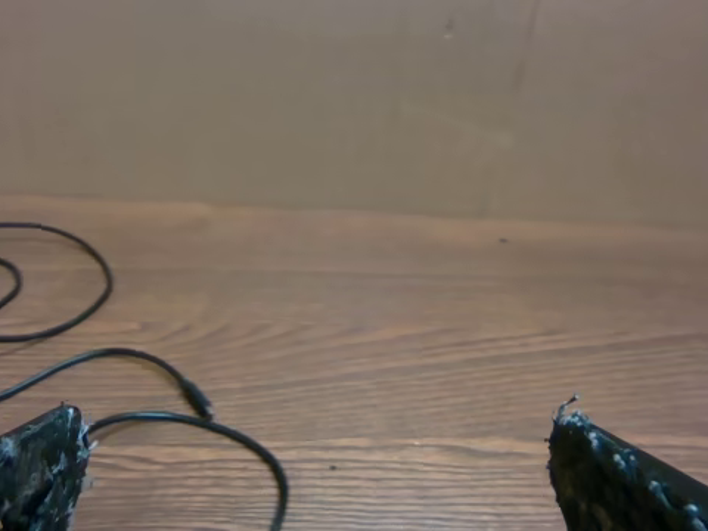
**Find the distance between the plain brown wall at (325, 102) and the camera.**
56.4 centimetres.

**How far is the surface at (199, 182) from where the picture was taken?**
58.4 centimetres.

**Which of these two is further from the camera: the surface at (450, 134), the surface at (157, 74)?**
The surface at (450, 134).

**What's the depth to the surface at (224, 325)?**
39.0 centimetres.

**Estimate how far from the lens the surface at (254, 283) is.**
45.0 centimetres.

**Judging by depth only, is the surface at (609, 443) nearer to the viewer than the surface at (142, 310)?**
Yes.

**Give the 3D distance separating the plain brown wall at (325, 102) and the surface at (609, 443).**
53.7 centimetres.

